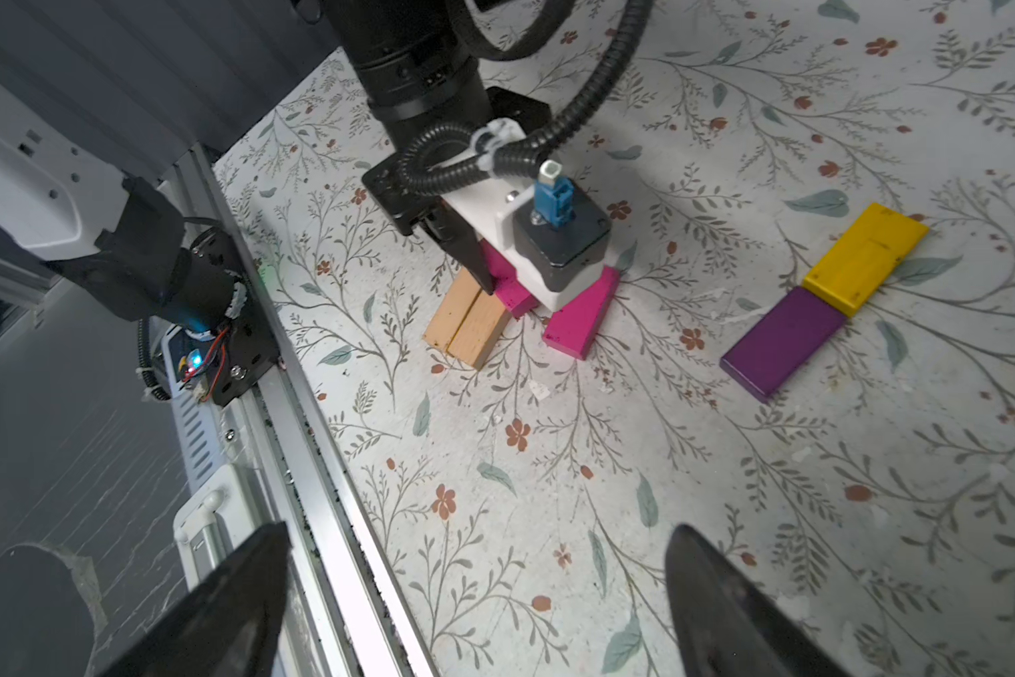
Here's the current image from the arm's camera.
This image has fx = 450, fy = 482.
Pulling the purple block at pixel column 800, row 323 toward the side edge of the photo it's farthest from: right or left? -> left
If the arm must approach the yellow block at pixel column 884, row 233 from the side without crossing over the slanted block at pixel column 572, row 325 in the image, should it come from the left or right? -> right
Tap the yellow block at pixel column 884, row 233 on its side nearest the slanted block at pixel column 572, row 325. Does it scoot right or left as the camera sees it? -> right
